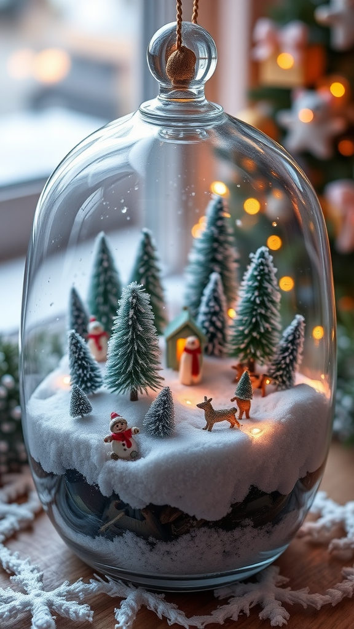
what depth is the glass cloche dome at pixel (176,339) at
I'd estimate 650 mm.
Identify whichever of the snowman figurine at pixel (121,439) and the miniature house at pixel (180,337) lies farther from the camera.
The miniature house is deeper.
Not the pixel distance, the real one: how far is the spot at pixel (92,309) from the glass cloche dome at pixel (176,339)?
Around 59 mm, point to point.
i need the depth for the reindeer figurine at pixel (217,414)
Roughly 573 mm from the viewpoint.
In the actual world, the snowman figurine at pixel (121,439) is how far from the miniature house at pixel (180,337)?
roughly 108 mm
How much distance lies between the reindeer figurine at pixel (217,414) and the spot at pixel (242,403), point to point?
Just about 19 mm.
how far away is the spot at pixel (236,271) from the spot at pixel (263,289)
Somewhere around 73 mm.
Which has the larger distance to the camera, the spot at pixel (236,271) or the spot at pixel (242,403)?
It would be the spot at pixel (236,271).
